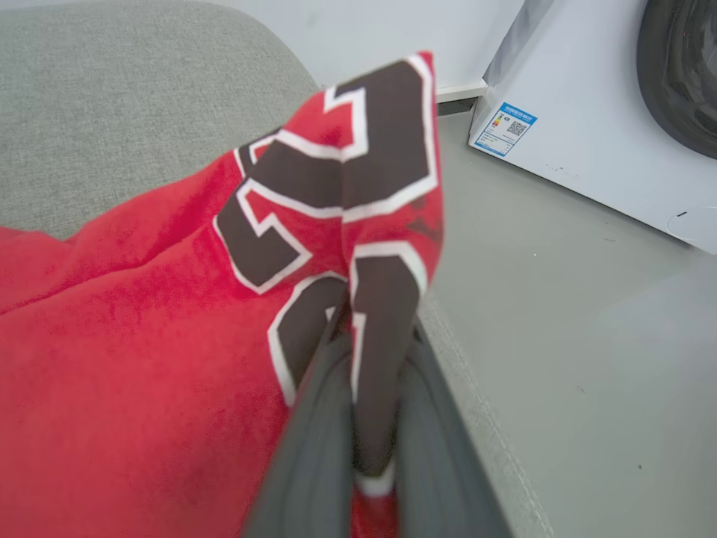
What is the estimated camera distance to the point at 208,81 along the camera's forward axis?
24.0 centimetres

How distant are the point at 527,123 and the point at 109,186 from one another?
2.291 ft

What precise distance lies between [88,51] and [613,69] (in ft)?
2.268

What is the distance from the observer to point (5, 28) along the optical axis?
224mm

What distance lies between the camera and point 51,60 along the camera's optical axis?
0.215 m

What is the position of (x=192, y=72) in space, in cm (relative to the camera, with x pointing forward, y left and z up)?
(24.1, 11.0, 13.0)

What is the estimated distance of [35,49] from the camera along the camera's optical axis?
0.713 ft

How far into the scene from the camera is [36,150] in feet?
0.591

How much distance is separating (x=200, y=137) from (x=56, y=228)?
3.42 inches

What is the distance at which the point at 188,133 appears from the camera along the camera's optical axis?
210 millimetres

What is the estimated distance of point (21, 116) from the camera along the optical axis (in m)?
0.188

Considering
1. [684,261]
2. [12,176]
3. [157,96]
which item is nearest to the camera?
[12,176]

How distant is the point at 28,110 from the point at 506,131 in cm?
68.7

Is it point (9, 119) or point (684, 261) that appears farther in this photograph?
point (684, 261)

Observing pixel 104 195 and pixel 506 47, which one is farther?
pixel 506 47

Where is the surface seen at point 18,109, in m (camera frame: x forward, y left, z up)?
(0.190, 0.181, 0.085)

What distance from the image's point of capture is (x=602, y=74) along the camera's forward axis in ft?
1.864

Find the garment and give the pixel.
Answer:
[81, 359]
